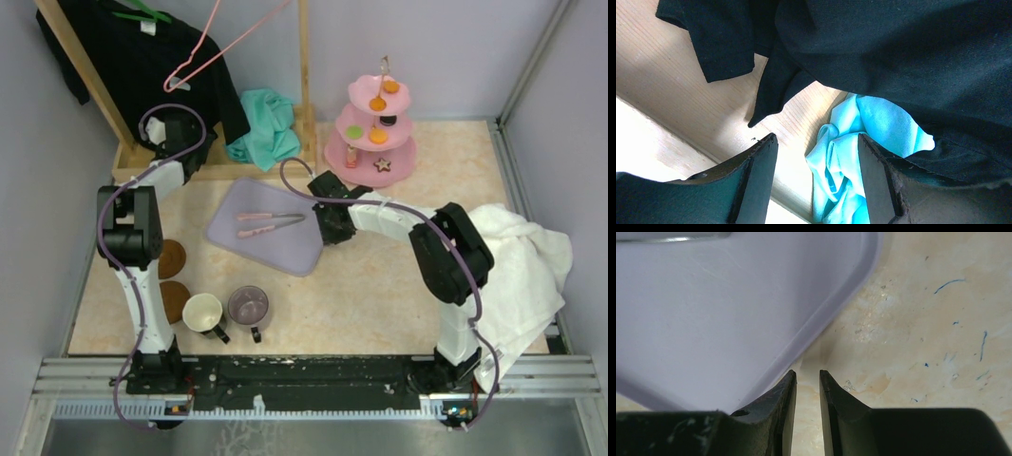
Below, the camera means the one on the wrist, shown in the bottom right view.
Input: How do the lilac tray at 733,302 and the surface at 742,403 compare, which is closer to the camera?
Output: the lilac tray at 733,302
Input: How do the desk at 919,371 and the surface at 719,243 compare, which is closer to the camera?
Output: the surface at 719,243
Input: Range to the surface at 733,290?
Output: approx. 13.5 centimetres
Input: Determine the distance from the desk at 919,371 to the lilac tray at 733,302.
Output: approx. 14.7 centimetres
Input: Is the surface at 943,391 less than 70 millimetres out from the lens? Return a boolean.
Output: false
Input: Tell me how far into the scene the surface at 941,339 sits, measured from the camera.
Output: approx. 14.1 centimetres
